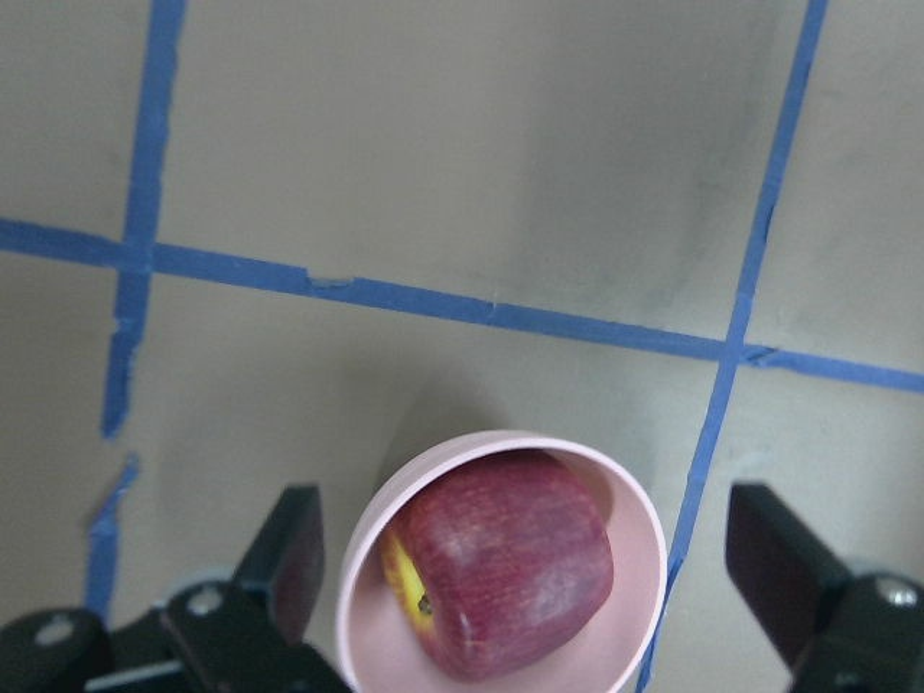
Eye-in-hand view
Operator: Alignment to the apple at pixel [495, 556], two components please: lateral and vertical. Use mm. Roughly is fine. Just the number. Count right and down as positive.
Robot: [-6, 41]
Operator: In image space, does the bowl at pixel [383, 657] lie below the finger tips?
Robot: yes
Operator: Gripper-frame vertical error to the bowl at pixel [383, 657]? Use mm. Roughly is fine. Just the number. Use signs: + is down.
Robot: 90
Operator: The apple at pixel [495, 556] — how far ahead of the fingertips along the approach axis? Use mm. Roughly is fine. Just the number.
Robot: 51
